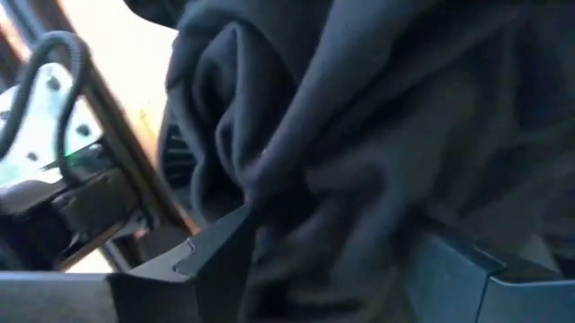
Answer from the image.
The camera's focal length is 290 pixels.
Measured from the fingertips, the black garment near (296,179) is 0.8 inches away.
